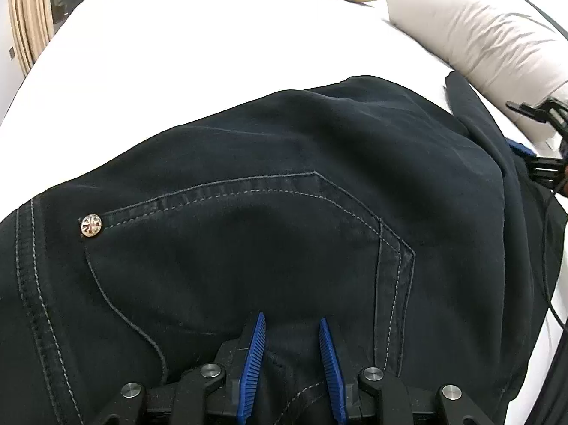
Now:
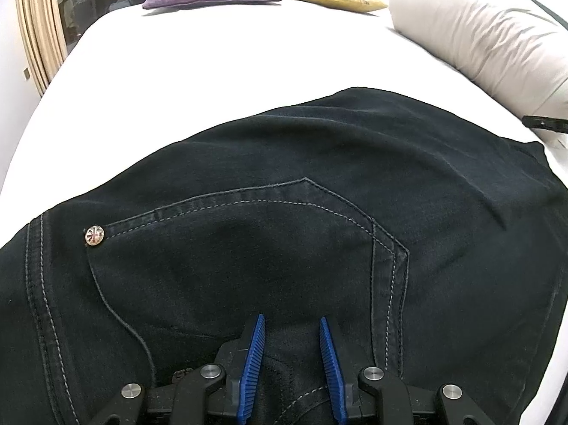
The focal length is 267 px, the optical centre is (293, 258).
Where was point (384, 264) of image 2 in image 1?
[389, 264]
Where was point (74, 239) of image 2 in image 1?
[71, 228]
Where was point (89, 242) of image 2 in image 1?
[85, 233]
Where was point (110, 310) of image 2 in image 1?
[117, 309]
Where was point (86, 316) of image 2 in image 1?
[88, 316]
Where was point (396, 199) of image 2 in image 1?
[404, 197]
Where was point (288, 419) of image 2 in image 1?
moved
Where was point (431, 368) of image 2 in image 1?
[433, 360]
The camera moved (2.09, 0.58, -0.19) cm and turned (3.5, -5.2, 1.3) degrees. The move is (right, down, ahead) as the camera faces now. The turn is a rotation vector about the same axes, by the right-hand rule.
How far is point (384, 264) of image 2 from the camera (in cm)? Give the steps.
Match in image 1: (389, 264)
Lens distortion: too large to triangulate
Depth ≈ 14.1 cm
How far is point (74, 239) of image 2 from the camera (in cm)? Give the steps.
Match in image 1: (71, 228)
Lens distortion: too large to triangulate
Depth ≈ 12.0 cm
